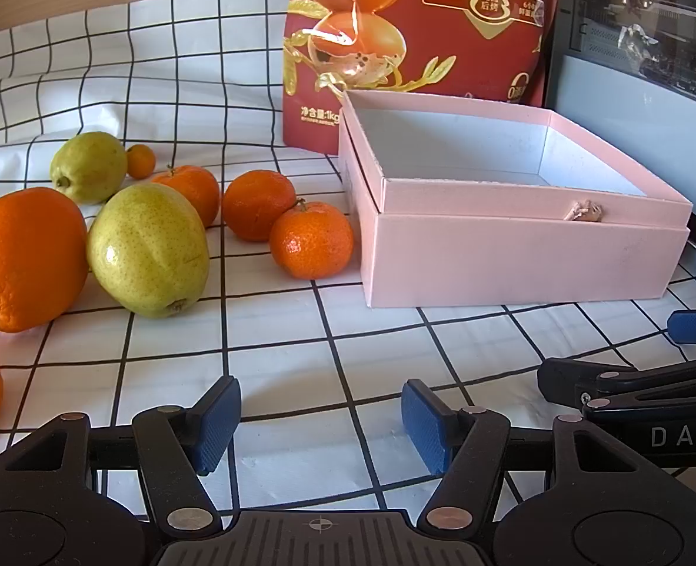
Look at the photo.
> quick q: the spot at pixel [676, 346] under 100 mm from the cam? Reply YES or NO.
NO
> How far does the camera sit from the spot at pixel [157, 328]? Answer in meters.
0.196 m
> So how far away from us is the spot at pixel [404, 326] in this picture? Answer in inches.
8.2 in
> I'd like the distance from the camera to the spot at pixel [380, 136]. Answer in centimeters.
35.6 cm
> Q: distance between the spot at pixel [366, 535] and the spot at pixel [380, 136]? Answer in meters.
0.340 m
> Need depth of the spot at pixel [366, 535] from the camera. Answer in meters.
0.057 m
